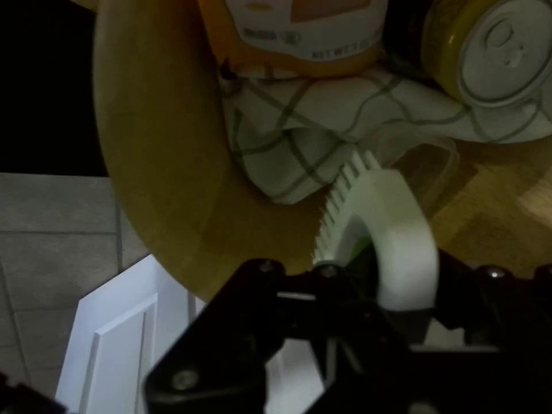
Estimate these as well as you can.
<question>camera to the can located at column 505, row 52 distance pls
Measure in centimeters.</question>
<answer>17.9 cm.</answer>
<question>Tell me the distance between the camera and the checked cloth located at column 301, row 126. Measure in centimeters.</question>
<answer>23.6 cm.</answer>
<question>depth of the point at column 106, row 64
Measure in centimeters.</question>
<answer>15.6 cm.</answer>
